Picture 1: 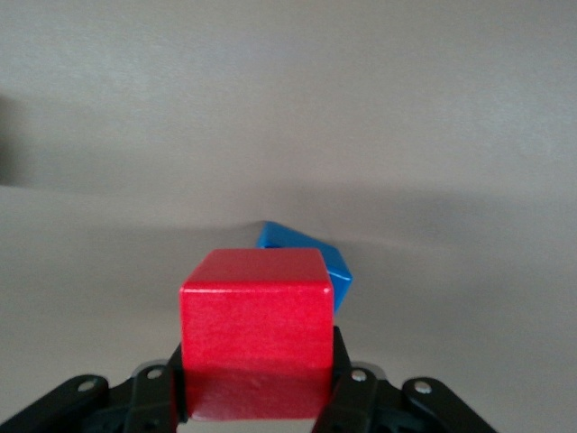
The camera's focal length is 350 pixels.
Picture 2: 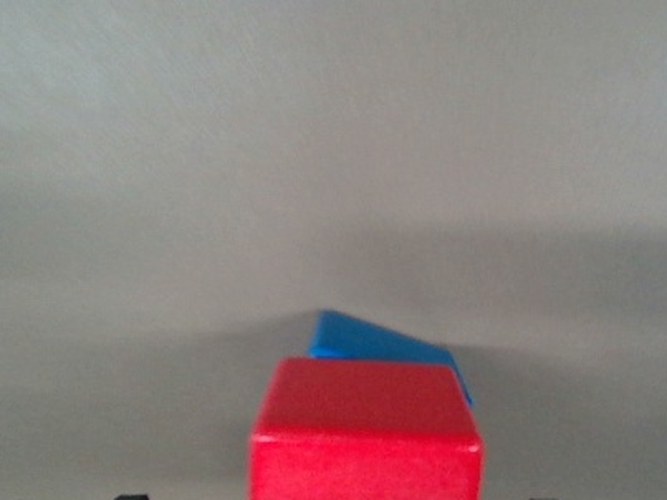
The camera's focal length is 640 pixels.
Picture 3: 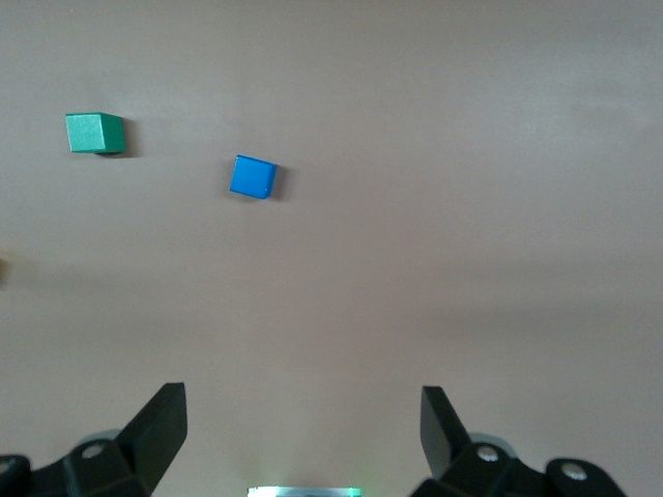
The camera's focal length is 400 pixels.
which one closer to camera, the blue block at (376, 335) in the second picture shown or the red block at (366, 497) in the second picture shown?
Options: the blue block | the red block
the red block
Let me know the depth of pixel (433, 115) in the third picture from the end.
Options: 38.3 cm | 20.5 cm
20.5 cm
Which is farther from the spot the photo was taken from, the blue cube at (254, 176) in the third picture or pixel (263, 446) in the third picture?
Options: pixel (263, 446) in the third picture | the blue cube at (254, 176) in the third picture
pixel (263, 446) in the third picture
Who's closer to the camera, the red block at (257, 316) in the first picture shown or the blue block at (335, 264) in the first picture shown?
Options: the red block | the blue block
the red block
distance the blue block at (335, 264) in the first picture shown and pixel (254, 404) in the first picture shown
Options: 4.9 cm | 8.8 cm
8.8 cm
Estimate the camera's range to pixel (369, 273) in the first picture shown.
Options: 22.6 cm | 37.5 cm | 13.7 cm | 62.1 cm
22.6 cm
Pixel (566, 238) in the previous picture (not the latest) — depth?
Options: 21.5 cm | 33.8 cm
21.5 cm
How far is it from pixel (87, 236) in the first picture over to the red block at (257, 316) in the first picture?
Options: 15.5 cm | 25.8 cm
15.5 cm
